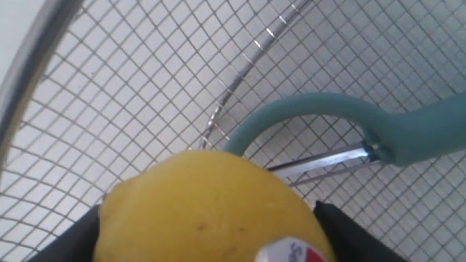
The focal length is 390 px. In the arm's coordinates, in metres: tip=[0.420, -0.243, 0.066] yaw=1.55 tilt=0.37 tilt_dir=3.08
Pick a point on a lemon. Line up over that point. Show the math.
Lemon: pixel (211, 244)
Where the gripper would land: (214, 231)
Gap right in the image ≈ -0.001 m
Gap up in the image ≈ 0.009 m, after correcting for the viewing angle (in raw pixels, the point is below the landing spot)
Image right, in the arm's axes = (cos(yaw), sin(yaw)) = (cos(1.55), sin(1.55)) = (0.021, 1.000)
Image up, in the arm's axes = (-sin(yaw), cos(yaw)) = (-1.000, 0.021)
Move = gap right × image right + gap up × image up = -0.001 × (0.021, 1.000) + 0.009 × (-1.000, 0.021) = (-0.009, -0.001) m
Target = tip + move = (0.420, -0.243) + (-0.009, -0.001) = (0.411, -0.244) m
Distance to move = √((-0.009)² + (-0.001)²) = 0.009 m
Lined up before the move (within 0.02 m)? 0.009 < 0.02, so yes
